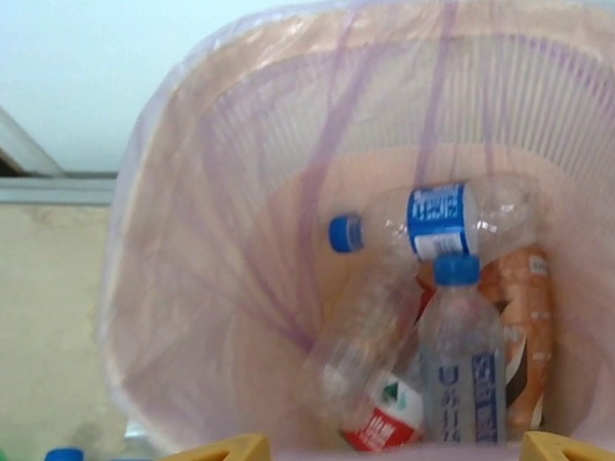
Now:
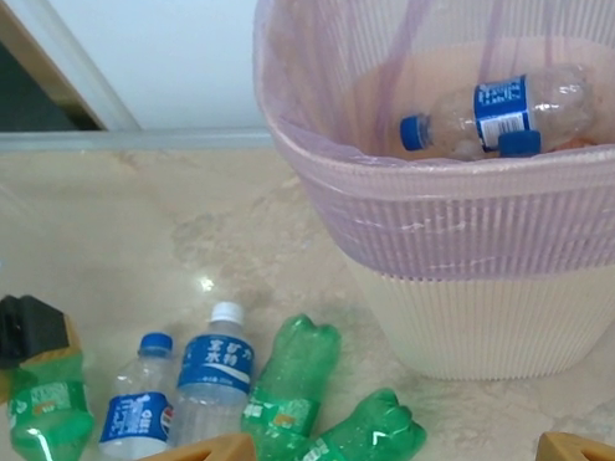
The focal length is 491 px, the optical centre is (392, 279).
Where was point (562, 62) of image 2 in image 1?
[504, 171]
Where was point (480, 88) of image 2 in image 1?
[414, 198]
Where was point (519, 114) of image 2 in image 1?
[457, 234]
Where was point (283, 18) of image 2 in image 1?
[157, 182]
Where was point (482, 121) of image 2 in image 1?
[416, 236]
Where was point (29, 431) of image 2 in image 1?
out of view
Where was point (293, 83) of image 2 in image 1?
[171, 265]
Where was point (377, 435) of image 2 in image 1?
out of view
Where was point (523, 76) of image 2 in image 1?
[462, 187]
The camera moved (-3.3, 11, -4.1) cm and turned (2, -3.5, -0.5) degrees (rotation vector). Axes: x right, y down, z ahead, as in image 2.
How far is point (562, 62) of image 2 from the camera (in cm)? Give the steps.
Match in image 1: (504, 171)
Lens distortion: small
Corrected for the turn = (504, 171) rotated by (-2, 3.5, 0.5) degrees = (536, 188)
Disparity in y = 188 - 62 = 126 px
Pixels from centre = 188 - 279 = -91 px
Depth = (focal length * move down - pixels from centre * move ahead) / disparity = (491 * 11 - (-91) * (-4.1)) / 126 = (5401 - 373.1) / 126 = 5027.9 / 126 = 39.9 cm
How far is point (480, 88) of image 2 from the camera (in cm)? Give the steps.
Match in image 1: (414, 198)
Lens distortion: small
Corrected for the turn = (414, 198) rotated by (-2, 3.5, 0.5) degrees = (445, 216)
Disparity in y = 216 - 88 = 128 px
Pixels from centre = 216 - 279 = -63 px
Depth = (focal length * move down - pixels from centre * move ahead) / disparity = (491 * 11 - (-63) * (-4.1)) / 128 = (5401 - 258.3) / 128 = 5142.7 / 128 = 40.2 cm
